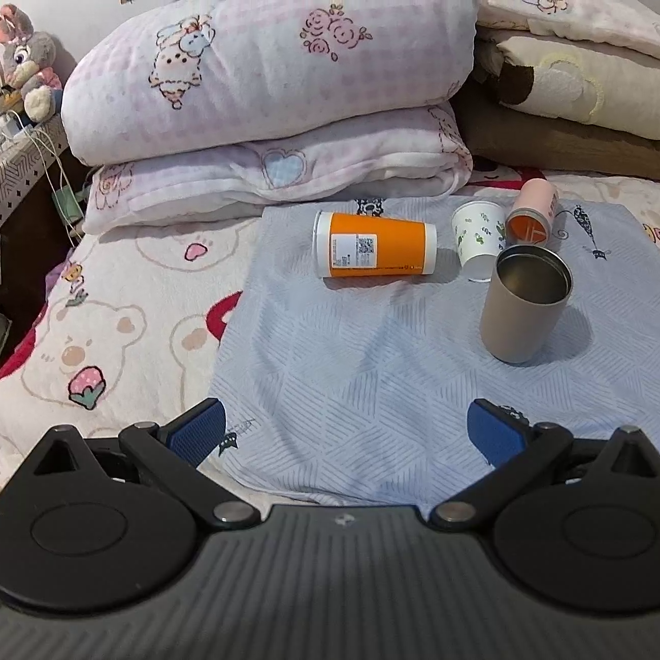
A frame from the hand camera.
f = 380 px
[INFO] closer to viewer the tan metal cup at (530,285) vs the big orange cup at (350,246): the tan metal cup
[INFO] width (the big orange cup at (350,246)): 2.6 in
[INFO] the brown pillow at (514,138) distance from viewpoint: 21.5 in
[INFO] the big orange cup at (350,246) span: 5.4 in
